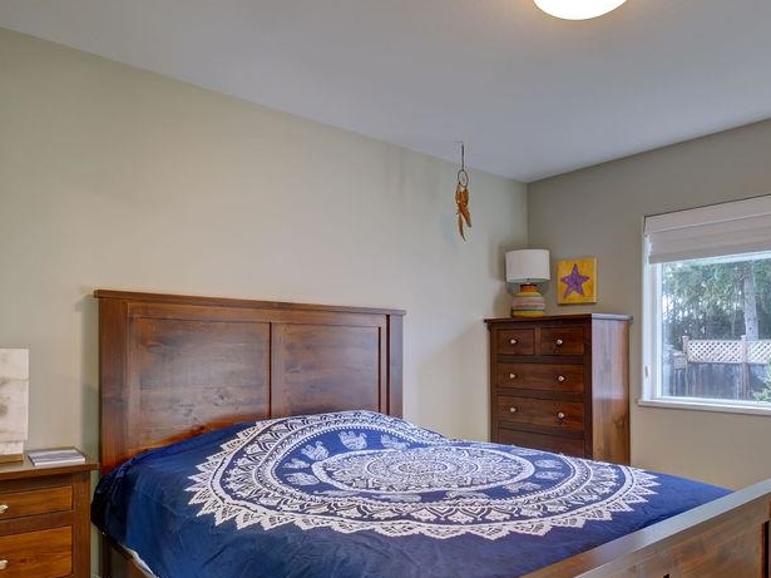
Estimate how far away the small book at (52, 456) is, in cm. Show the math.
Endpoints: (28, 460), (84, 455)
Physical size ≈ 21.7 cm
Size in pixels = √((84 - 28)² + (460 - 455)²) = 56 px
Focal length ≈ 590 px
Depth = focal length × physical size / size in pixels = 590 × 21.7 / 56 = 228.6 cm
